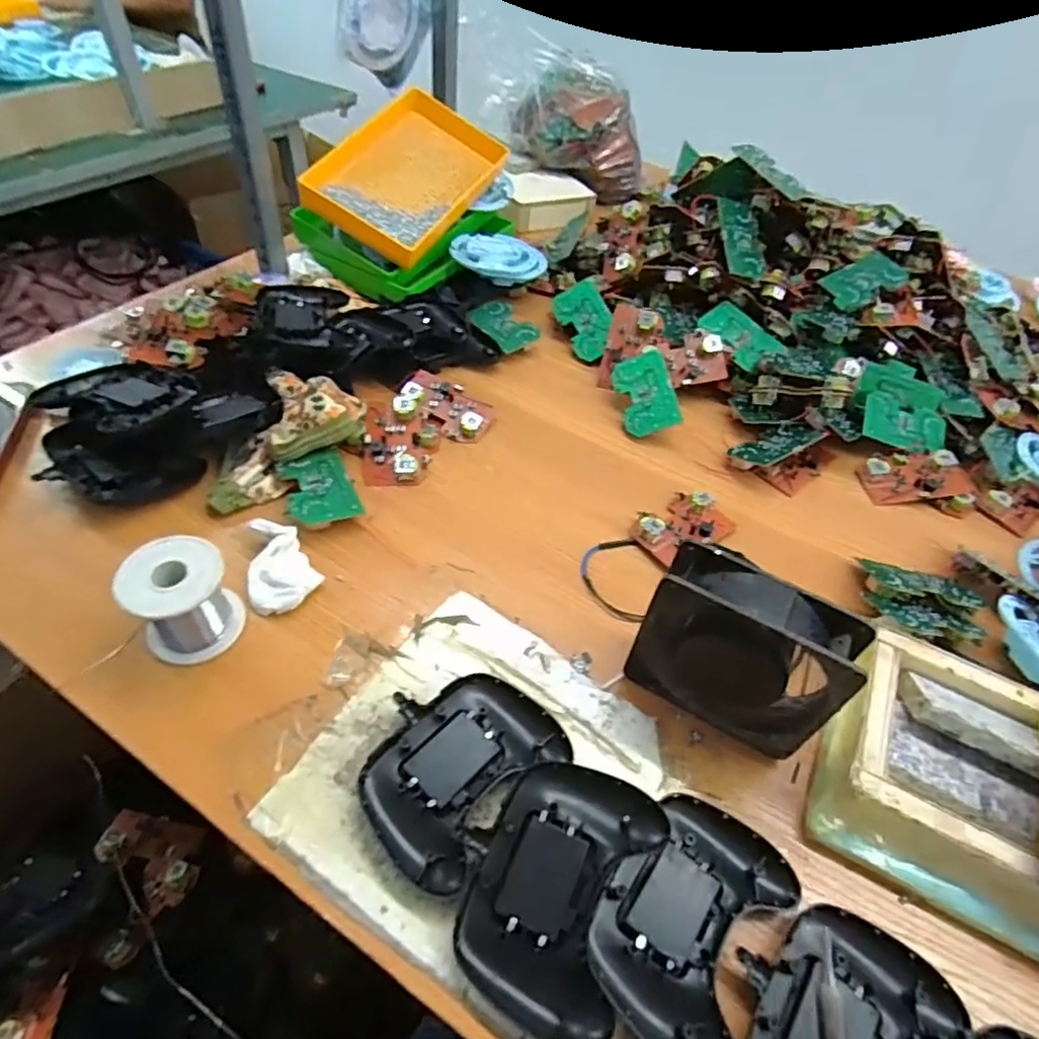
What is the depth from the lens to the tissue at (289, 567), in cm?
45.9
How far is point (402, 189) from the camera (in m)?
0.73
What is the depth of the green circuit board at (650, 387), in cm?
62.9
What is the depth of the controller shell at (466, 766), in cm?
38.0
